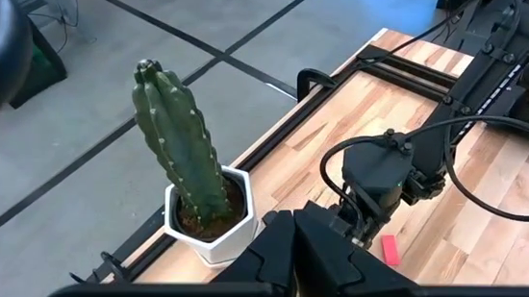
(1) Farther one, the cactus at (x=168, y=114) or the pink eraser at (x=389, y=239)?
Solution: The pink eraser.
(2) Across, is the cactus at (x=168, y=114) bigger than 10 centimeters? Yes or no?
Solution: No.
